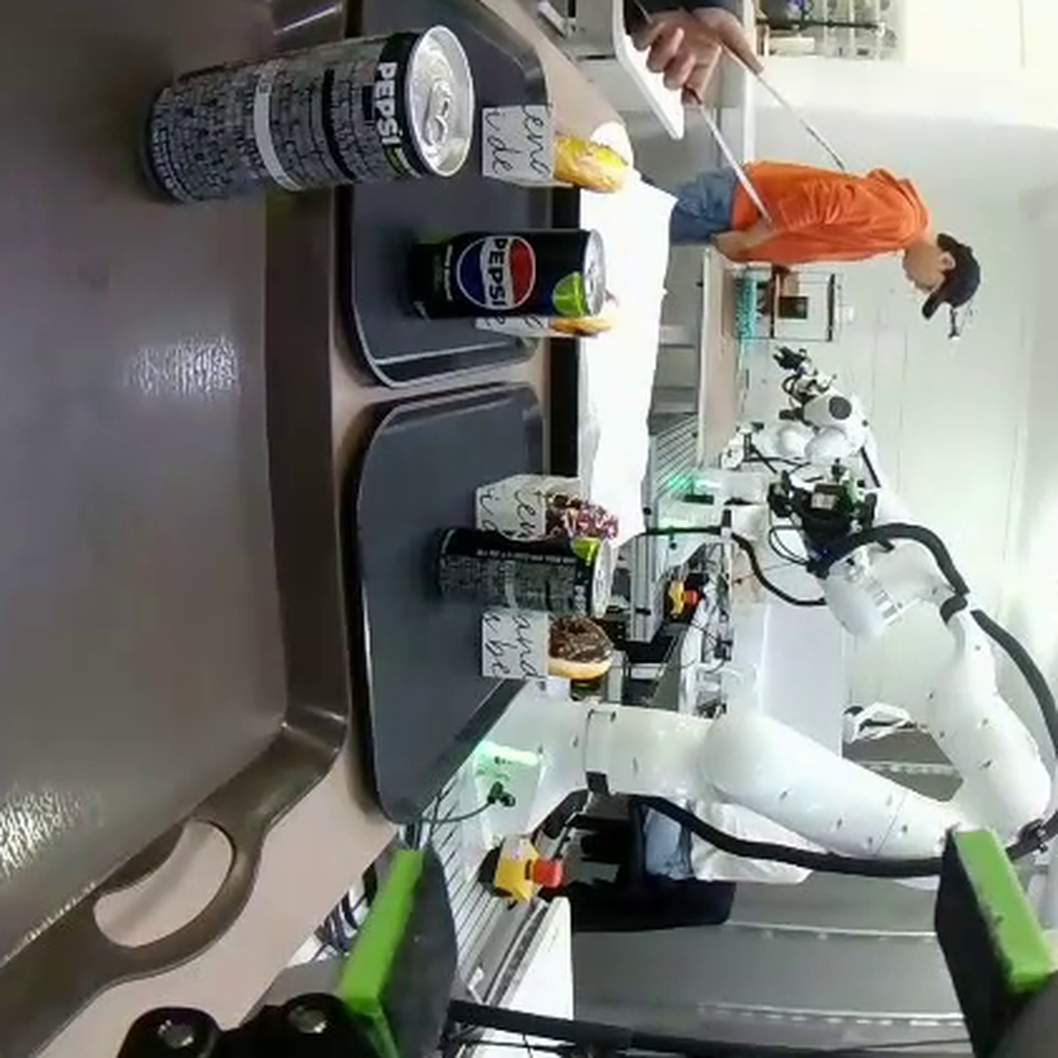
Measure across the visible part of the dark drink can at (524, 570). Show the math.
Physical size ≈ 4.5 cm
Edges: (522, 606), (527, 541)
Apparent size = sqrt((527 - 522)^2 + (606 - 541)^2) = 65 px
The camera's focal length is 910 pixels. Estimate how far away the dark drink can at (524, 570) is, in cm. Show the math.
Depth = focal length * physical size / apparent size = 910 * 4.5 / 65 = 63.0 cm
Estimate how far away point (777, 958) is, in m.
3.447
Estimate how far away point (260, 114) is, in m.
0.246
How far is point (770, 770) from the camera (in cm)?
99.9
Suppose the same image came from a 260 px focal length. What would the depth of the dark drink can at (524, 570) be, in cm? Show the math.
Depth = focal length * physical size / apparent size = 260 * 4.5 / 65 = 18.0 cm
